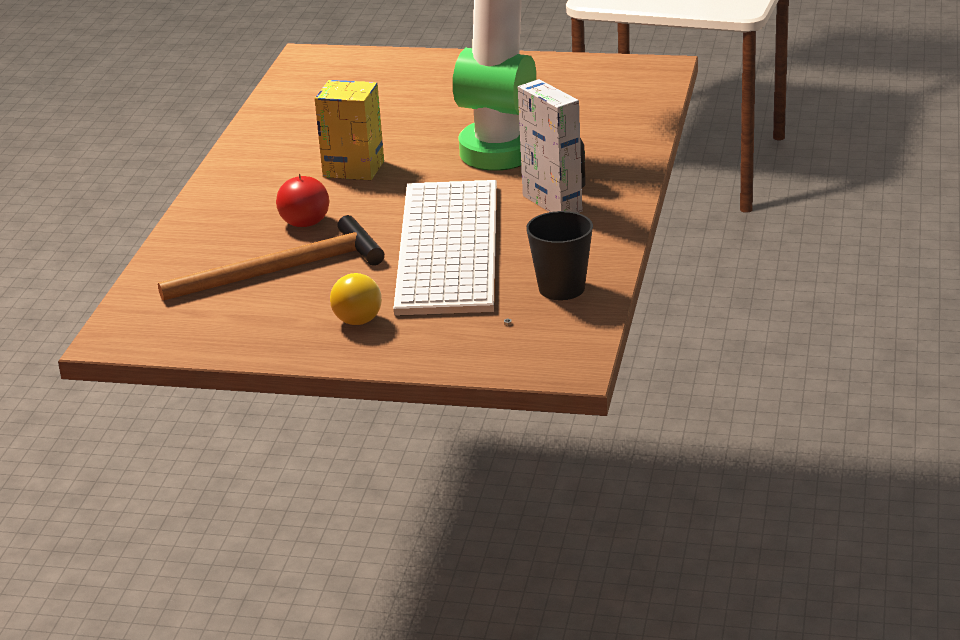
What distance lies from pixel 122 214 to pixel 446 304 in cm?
214.6

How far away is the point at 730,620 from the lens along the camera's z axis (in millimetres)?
3160

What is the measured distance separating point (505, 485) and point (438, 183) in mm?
850

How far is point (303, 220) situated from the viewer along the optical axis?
273.5 centimetres

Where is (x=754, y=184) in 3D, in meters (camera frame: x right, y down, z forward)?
(0.629, -0.310, 4.477)

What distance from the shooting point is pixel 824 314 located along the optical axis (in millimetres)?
3966

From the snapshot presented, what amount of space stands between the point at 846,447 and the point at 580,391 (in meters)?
1.325

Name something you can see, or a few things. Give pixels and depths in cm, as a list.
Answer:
- cup (560, 252): 250.3 cm
- hammer (279, 261): 264.4 cm

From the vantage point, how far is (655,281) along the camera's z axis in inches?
162.12

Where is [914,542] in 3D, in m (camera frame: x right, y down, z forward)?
(0.736, 0.377, 3.309)

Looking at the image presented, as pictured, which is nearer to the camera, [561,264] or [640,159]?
[561,264]

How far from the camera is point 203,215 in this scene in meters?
2.814

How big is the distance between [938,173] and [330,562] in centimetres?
188.2

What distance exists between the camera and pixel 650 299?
4055mm

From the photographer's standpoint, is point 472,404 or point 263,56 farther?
point 263,56

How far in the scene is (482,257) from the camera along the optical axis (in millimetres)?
2627

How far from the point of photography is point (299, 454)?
11.921ft
